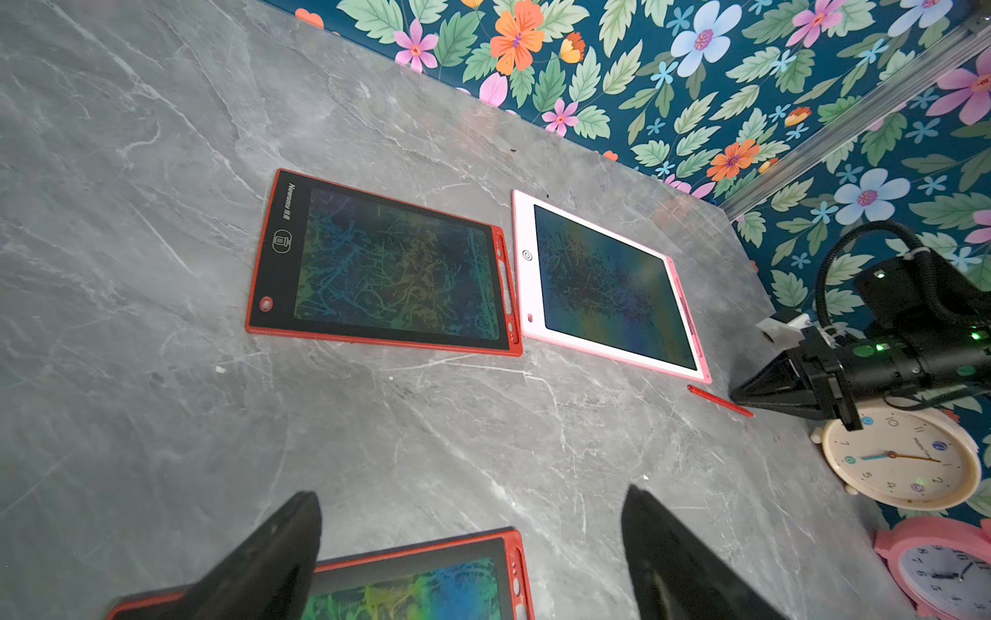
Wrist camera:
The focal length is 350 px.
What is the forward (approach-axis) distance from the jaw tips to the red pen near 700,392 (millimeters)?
~267 millimeters
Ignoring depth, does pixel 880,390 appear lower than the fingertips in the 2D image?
Nope
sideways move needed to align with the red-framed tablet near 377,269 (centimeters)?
9.0 centimeters left
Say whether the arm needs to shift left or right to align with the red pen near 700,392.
Right
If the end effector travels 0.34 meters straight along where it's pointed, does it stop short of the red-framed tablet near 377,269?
Nope
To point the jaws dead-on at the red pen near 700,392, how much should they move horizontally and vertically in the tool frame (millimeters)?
262 millimeters right / 183 millimeters down
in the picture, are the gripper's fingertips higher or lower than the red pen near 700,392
Lower
